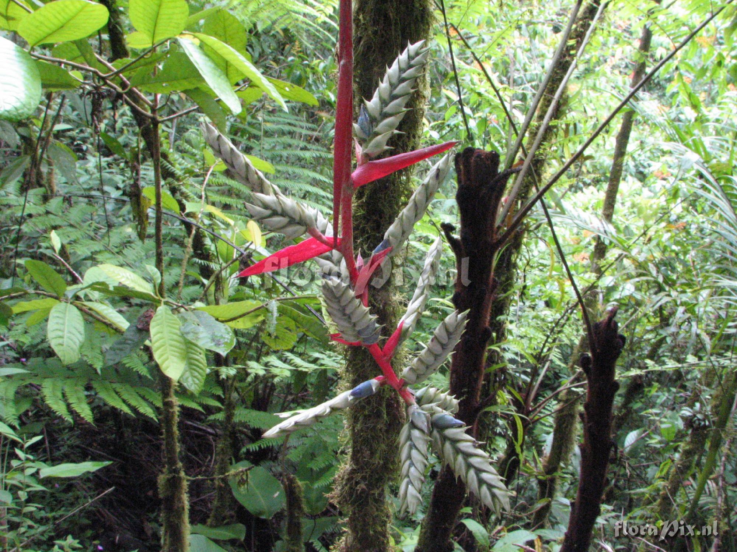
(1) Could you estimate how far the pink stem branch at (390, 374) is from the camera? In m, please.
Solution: roughly 0.468 meters
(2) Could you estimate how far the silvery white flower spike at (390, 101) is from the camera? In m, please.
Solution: roughly 0.411 meters
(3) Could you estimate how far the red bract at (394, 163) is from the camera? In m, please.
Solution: roughly 0.395 meters
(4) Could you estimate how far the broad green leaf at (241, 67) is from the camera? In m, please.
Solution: roughly 0.545 meters
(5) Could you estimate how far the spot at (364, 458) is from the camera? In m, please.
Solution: roughly 0.729 meters
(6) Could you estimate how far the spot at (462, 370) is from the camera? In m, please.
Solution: roughly 0.702 meters
